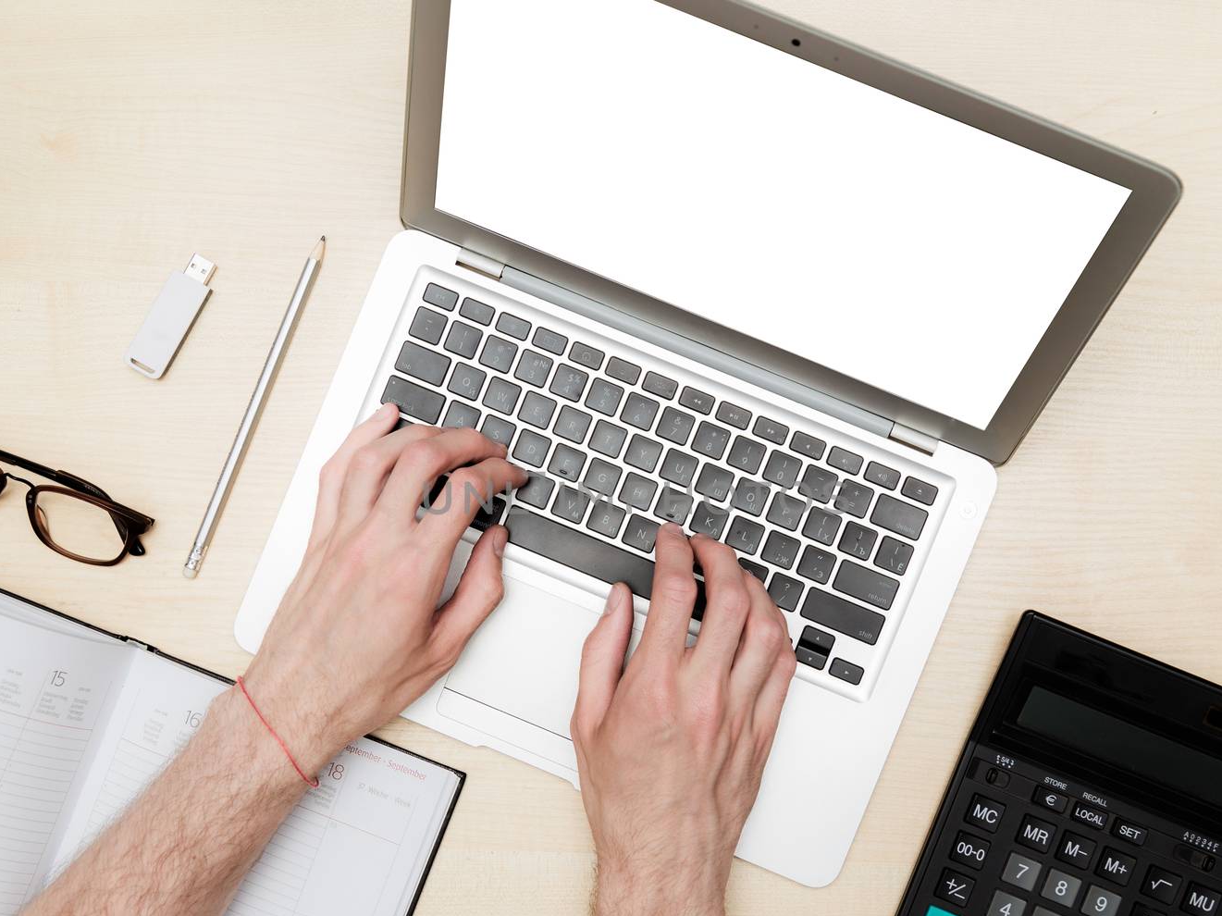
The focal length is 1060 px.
Operator: How much distance lies between the keyboard key @ (587,552) and the shift key @ (844,616), point to point, in mm?
Robot: 132 millimeters
Operator: How much distance lies between the laptop keyboard @ (669,473) and the red string bracelet @ (275,736), point to point, in mm?
Robot: 232 millimeters
Operator: How much distance lies between the usb flash drive @ (170,318) and the calculator display screen @ (1136,750), point to point, in mm?
Robot: 542 millimeters
Operator: How much distance lies between the spot at pixel (614,66) and the spot at pixel (414,706), point to point, in mm?
Robot: 318 millimeters
Operator: How much distance lies between the spot at pixel (998,179) and the spot at pixel (634,686), point to point, in mm?
Robot: 277 millimeters
Operator: Work out how far the usb flash drive @ (170,318) is from the camera's viewpoint. (Unit: mm)
Robot: 552 millimeters
